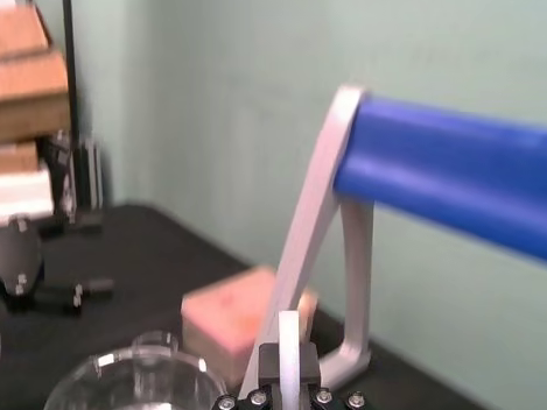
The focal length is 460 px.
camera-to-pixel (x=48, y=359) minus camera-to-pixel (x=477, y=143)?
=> Around 16.6 cm.
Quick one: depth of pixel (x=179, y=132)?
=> Around 124.4 cm.
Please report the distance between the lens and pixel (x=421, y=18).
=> Around 67.6 cm.
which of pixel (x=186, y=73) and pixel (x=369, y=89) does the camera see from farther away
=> Pixel (x=186, y=73).
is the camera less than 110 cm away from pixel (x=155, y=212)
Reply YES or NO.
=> YES.
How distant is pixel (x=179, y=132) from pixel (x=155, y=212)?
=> Around 49.3 cm.
